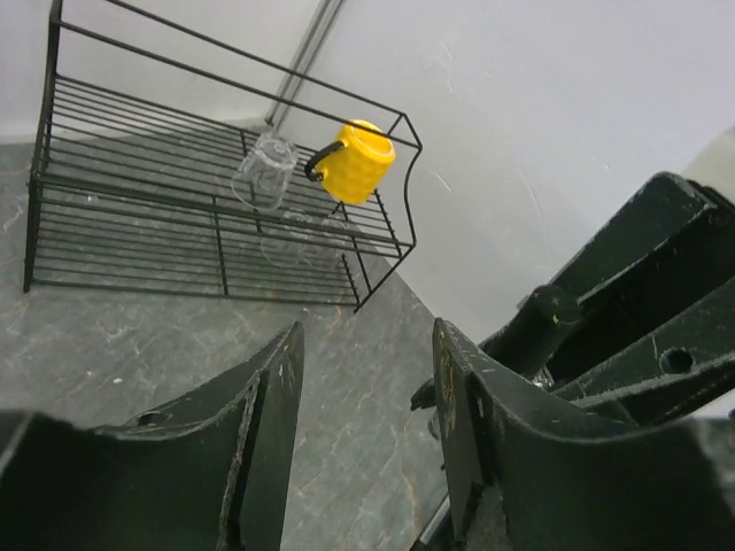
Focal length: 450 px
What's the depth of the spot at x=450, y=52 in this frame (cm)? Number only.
71.4
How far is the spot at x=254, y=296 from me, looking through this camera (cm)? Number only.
62.9
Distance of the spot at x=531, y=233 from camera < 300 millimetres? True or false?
False.
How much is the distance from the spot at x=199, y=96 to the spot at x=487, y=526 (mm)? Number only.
847
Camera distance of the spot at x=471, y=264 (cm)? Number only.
80.3
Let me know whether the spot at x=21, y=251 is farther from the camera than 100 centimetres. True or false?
False.
